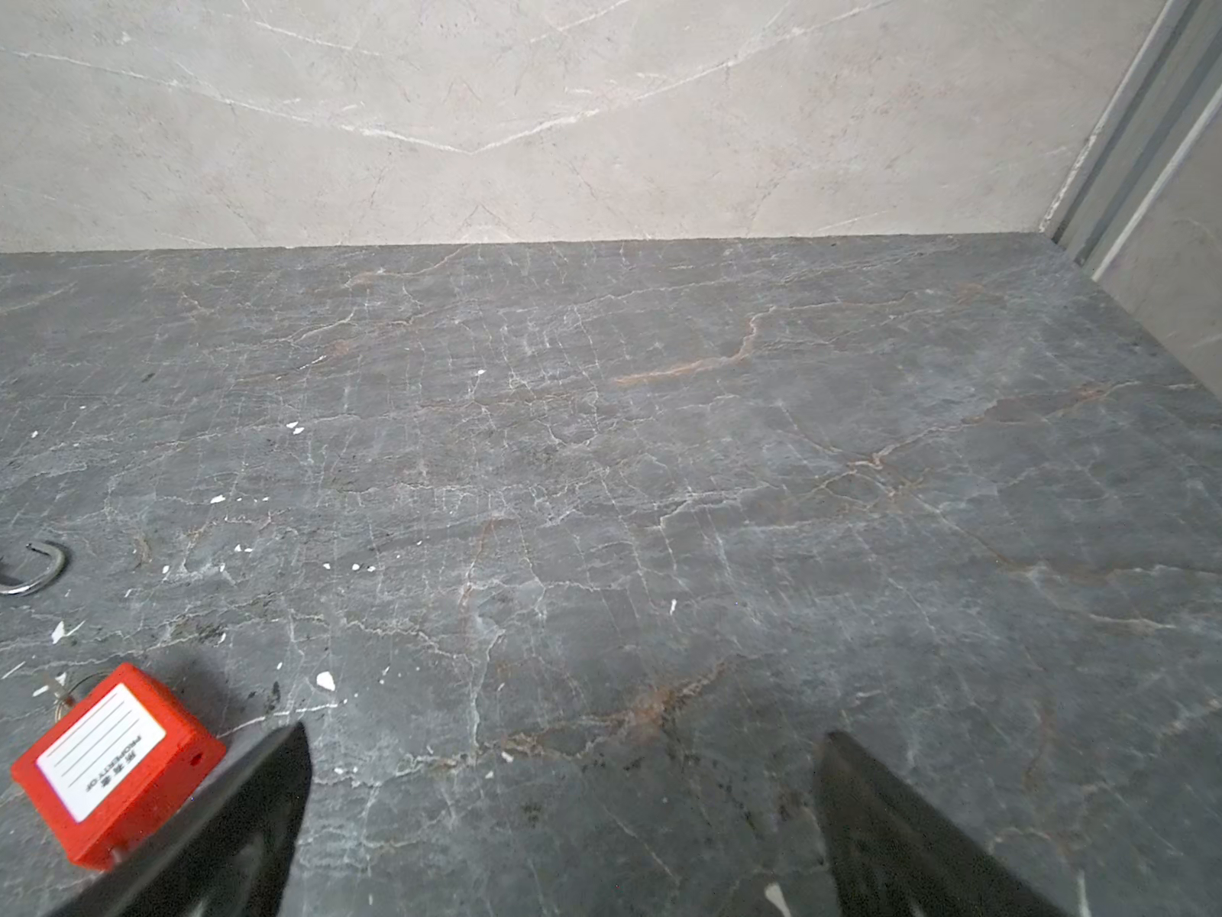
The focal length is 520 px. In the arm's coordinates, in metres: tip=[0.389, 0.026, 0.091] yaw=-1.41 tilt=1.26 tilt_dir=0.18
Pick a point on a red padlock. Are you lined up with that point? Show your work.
Red padlock: at (127, 756)
Going straight down, the gripper lands at: (575, 855)
Error right in the picture ~ -0.143 m
Error up in the picture ~ 0.025 m
Picture right, in the arm's axes = (cos(yaw), sin(yaw)) = (cos(-1.41), sin(-1.41)) = (0.160, -0.987)
Picture up, in the arm's axes = (-sin(yaw), cos(yaw)) = (0.987, 0.160)
Move = error right * picture right + error up * picture up = -0.143 * (0.160, -0.987) + 0.025 * (0.987, 0.160) = (0.002, 0.145) m
Goal = tip + move = (0.389, 0.026) + (0.002, 0.145) = (0.391, 0.171) m
Length of the move = sqrt(0.002**2 + 0.145**2) = 0.145 m
Lined up (within 0.02 m)? 0.145 >= 0.02, so no
